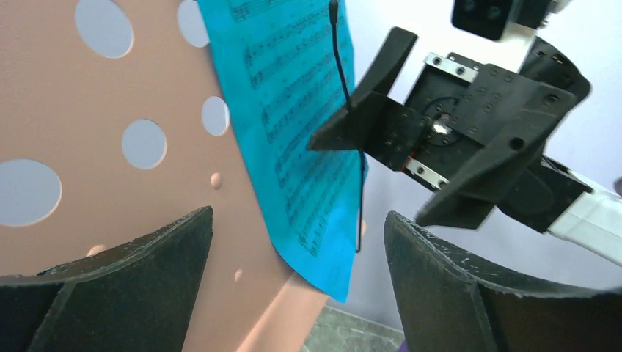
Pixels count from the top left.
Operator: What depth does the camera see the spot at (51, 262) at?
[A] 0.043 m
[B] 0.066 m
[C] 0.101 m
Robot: [C]
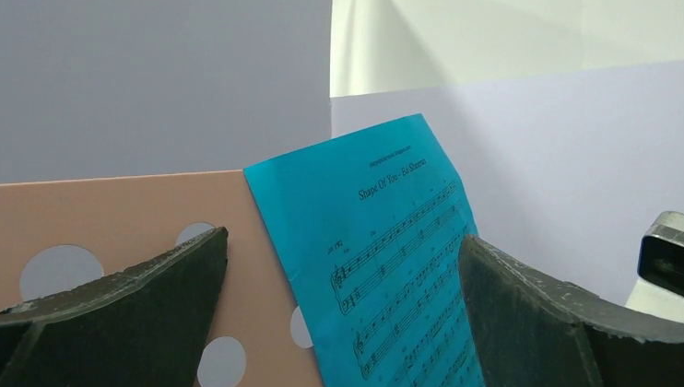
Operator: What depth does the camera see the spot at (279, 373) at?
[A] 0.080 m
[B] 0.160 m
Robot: [B]
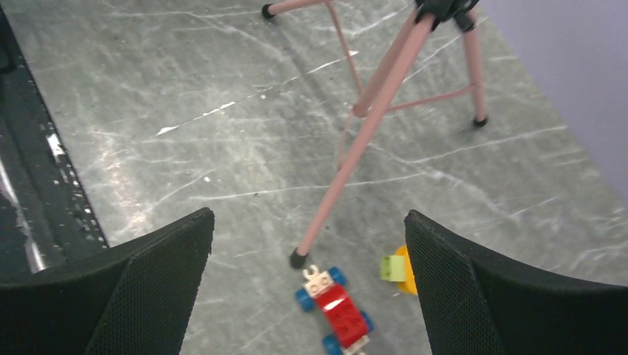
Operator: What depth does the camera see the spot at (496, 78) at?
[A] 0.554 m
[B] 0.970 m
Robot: [A]
